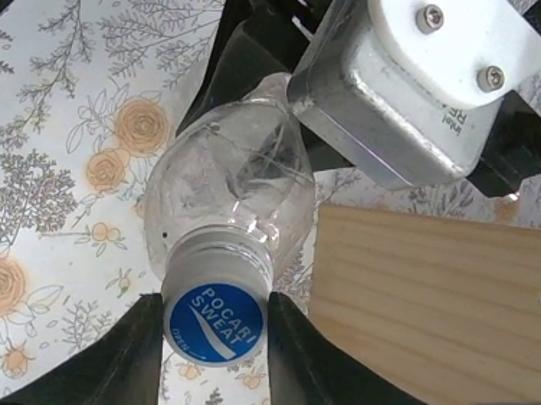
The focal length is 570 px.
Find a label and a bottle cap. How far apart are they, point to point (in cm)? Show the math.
Label: at (215, 320), depth ≈ 14.6 cm
Bottle cap: at (217, 270), depth ≈ 14.6 cm
Gap in the image plane ≈ 1.3 cm
Depth gap = 14.6 - 14.6 = 0.0 cm
Distance = √(gap in the image plane² + depth gap²) = √(1.3² + 0.0²) = 1.3 cm
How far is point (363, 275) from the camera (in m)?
0.431
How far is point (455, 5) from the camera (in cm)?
11.9
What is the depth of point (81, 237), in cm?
39.1
